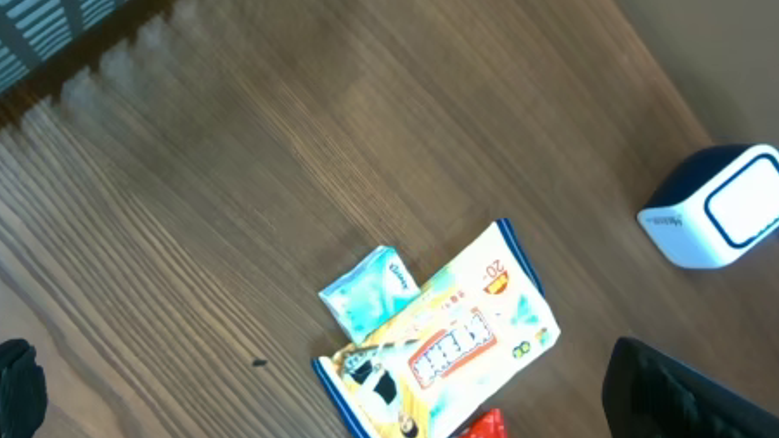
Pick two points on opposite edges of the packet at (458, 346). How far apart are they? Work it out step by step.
True size ≈ 21.6 cm
Opposite edges: (350, 430), (539, 284)
Size in pixels = √((539 - 350)² + (430 - 284)²) = 239 px
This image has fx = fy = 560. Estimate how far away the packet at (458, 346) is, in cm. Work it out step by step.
Depth = focal length × true size / size in pixels = 560 × 21.6 / 239 = 50.6 cm
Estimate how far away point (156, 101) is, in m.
0.459
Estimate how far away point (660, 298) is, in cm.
60.6
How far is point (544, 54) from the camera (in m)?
0.574
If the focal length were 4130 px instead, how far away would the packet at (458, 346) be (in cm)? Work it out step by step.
Depth = focal length × true size / size in pixels = 4130 × 21.6 / 239 = 373.3 cm
